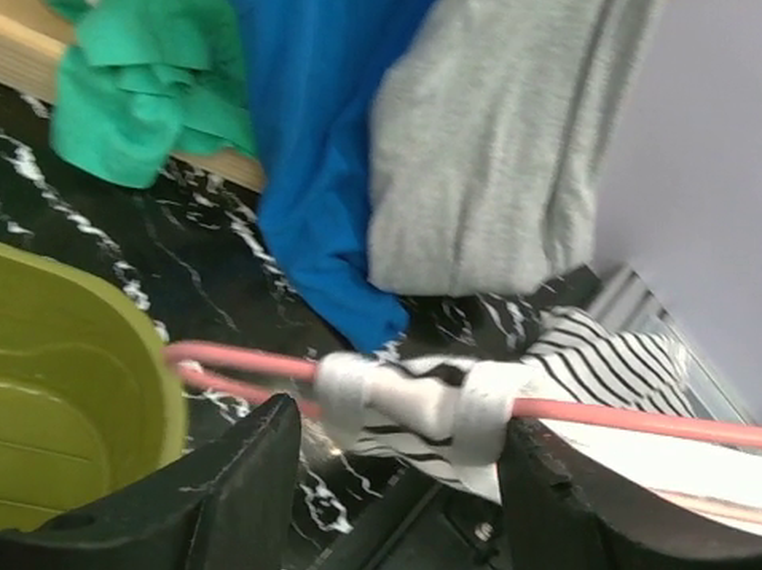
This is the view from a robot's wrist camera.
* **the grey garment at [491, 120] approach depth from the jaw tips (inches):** 14.0
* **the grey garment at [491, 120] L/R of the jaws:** right
